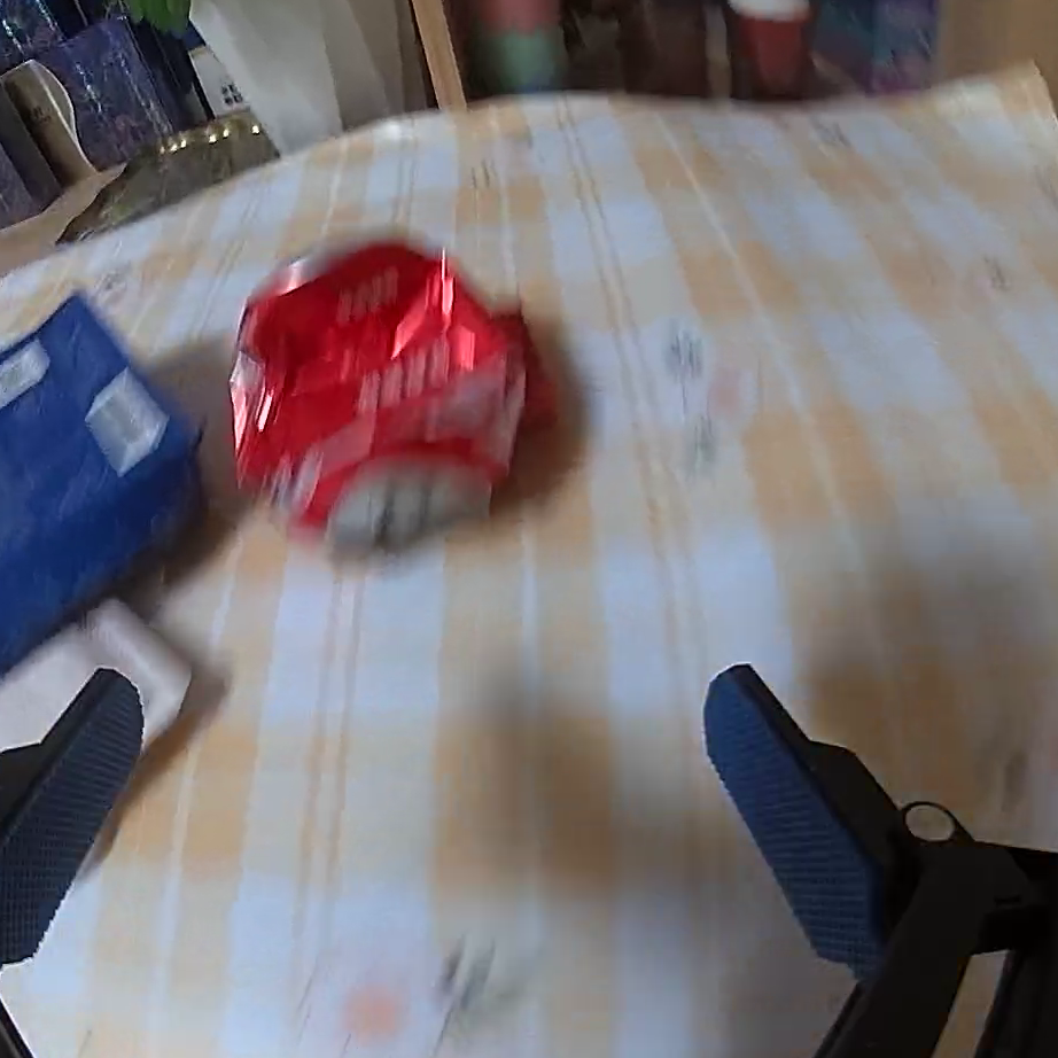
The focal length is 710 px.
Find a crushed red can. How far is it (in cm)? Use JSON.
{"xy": [386, 389], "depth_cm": 21.1}
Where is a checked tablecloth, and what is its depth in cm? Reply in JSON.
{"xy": [885, 435], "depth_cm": 21.7}
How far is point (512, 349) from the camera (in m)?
0.22
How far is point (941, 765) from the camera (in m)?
0.15
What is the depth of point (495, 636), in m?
0.21
